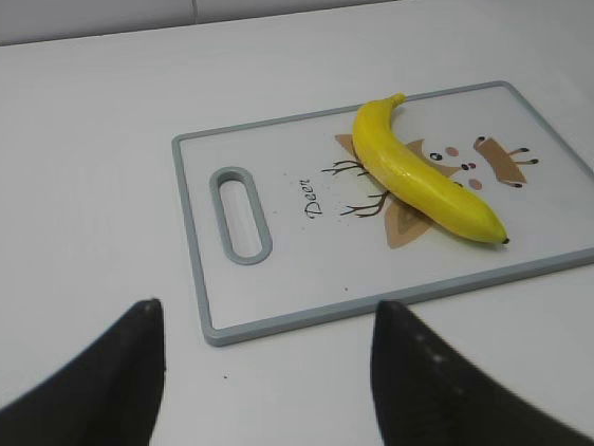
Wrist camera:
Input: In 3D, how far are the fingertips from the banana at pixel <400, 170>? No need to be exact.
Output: 0.34 m
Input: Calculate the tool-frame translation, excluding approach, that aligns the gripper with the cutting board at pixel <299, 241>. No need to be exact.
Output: right by 0.03 m / down by 0.11 m
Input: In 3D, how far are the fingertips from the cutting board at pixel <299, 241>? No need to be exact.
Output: 0.31 m
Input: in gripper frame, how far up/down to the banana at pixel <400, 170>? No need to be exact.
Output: down by 0.06 m
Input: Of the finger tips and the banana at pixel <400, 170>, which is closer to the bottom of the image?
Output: the finger tips
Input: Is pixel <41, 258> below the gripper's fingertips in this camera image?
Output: no
